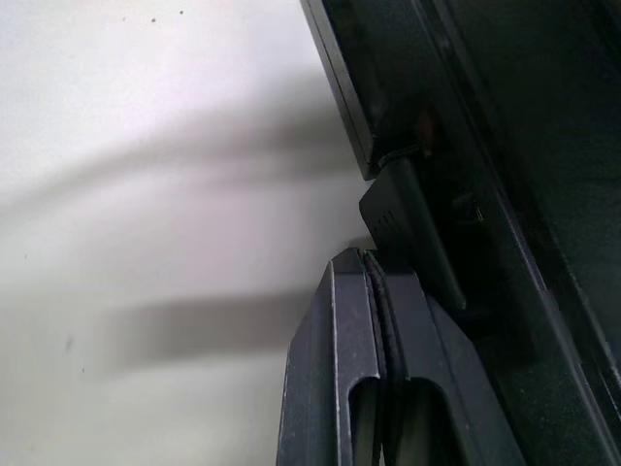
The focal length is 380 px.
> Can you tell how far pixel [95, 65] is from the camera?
114 millimeters.
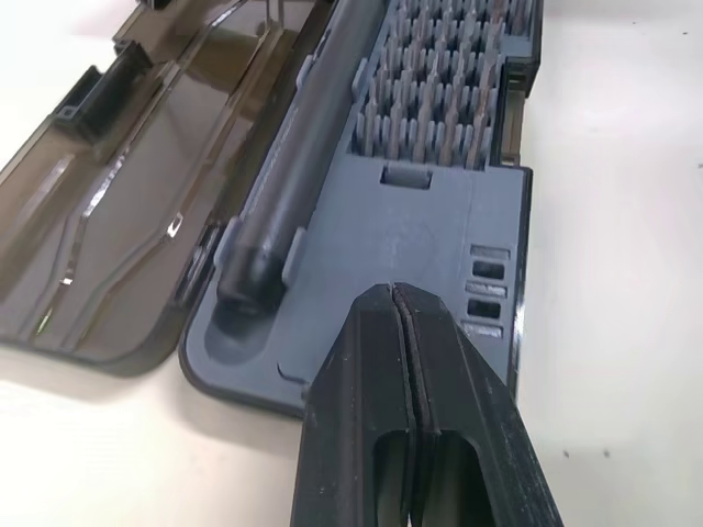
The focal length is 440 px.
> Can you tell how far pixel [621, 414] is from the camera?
97 millimeters.
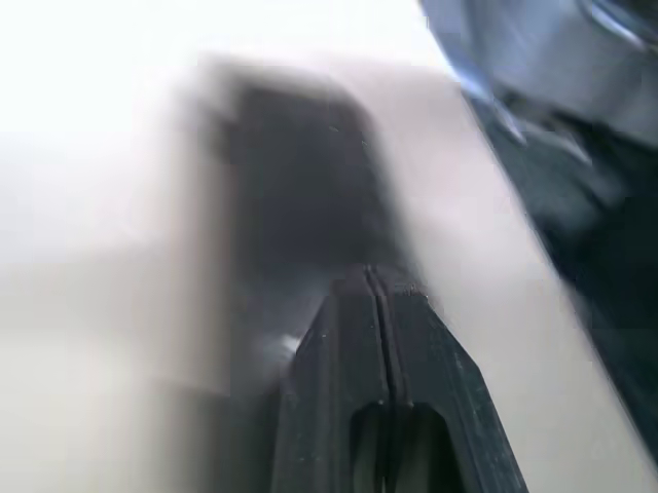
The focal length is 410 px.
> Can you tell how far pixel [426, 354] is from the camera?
63 millimeters.
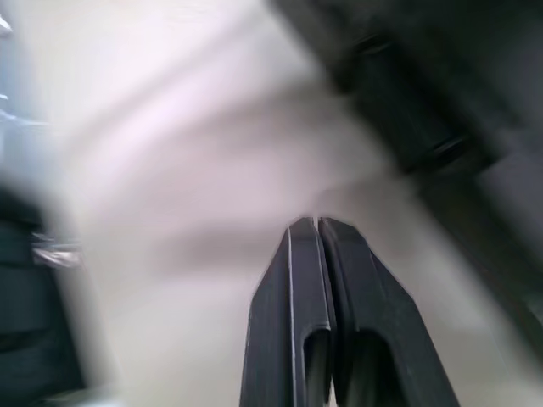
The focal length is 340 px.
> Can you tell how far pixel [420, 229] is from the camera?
91 millimeters.
